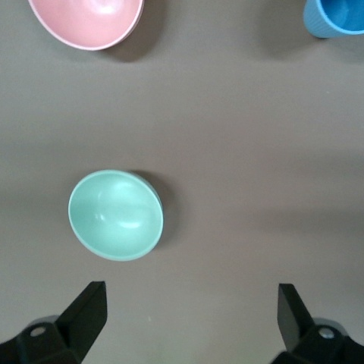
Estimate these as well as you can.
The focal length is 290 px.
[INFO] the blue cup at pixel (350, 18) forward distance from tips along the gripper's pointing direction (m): 0.217
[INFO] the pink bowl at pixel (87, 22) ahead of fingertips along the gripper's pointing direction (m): 0.239
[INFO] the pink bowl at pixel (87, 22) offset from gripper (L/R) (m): left 0.149
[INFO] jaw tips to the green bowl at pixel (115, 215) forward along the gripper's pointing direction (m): 0.297
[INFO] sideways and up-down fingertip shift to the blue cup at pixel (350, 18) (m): right 0.179 / up 0.238
